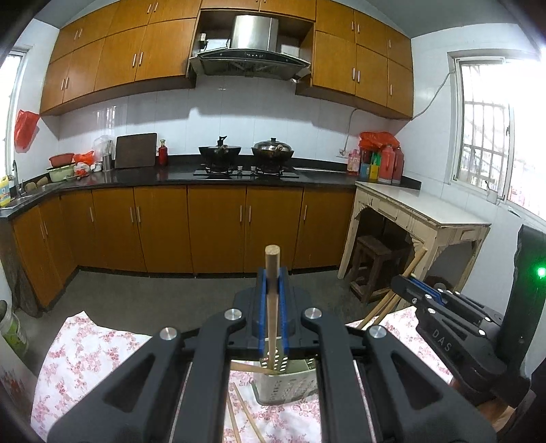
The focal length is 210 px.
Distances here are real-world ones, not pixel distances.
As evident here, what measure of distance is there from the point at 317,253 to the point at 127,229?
1444 mm

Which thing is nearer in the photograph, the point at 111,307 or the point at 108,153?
the point at 111,307

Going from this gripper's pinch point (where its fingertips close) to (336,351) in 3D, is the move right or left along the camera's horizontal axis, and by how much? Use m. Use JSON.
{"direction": "right", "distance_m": 0.021}

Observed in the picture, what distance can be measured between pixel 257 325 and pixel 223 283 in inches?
59.50

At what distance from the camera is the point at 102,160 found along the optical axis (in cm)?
137.8

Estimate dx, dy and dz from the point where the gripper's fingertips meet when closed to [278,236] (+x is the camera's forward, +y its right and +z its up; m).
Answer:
(1.355, 0.047, -0.063)

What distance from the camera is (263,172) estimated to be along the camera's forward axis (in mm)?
1461

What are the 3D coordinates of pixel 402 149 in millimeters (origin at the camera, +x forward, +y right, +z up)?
(1749, 1333, 752)

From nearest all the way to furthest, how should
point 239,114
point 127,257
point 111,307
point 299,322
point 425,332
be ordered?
point 299,322, point 425,332, point 111,307, point 127,257, point 239,114

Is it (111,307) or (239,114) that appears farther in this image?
(239,114)

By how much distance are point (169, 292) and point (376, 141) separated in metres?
2.180

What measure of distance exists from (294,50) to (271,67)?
0.501m

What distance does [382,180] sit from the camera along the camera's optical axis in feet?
5.690

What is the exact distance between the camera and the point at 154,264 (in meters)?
1.369

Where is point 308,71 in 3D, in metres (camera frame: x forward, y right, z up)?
(1.273, 0.272, 1.144)

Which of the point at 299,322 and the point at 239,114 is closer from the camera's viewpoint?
the point at 299,322

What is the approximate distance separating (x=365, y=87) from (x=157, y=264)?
7.140ft

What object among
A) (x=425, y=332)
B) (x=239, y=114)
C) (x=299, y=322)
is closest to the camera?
(x=299, y=322)

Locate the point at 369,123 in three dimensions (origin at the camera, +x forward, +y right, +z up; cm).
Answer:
(185.2, 102.0, 104.3)

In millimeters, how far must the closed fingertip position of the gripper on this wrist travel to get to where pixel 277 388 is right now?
221

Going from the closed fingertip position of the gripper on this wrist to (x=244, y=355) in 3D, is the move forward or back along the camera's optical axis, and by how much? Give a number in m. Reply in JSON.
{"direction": "back", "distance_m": 0.067}

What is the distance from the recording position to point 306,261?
64.40 inches

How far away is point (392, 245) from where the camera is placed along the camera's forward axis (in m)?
1.250

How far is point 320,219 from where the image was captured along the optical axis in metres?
1.496

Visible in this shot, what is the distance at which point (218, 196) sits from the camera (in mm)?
1283

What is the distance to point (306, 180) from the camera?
4.661 feet

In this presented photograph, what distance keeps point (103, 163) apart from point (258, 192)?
1.487m
